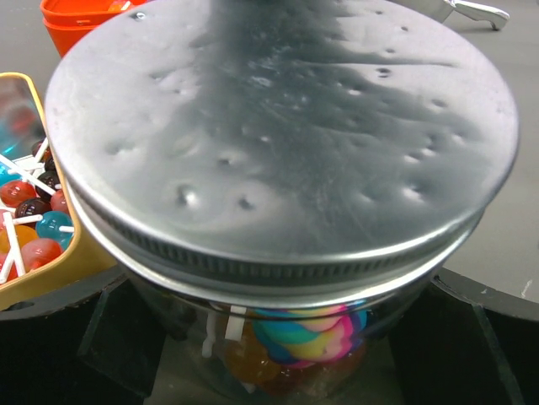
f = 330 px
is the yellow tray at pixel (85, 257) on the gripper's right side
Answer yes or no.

No.

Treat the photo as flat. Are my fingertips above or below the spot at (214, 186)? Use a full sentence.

The fingertips appear below the spot at (214, 186) in the photo.

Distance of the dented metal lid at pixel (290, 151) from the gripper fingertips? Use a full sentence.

The gap between the jaw tips and the dented metal lid at pixel (290, 151) is about 0.103 m.

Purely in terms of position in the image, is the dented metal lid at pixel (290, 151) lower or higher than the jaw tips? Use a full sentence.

The dented metal lid at pixel (290, 151) is higher in the image.

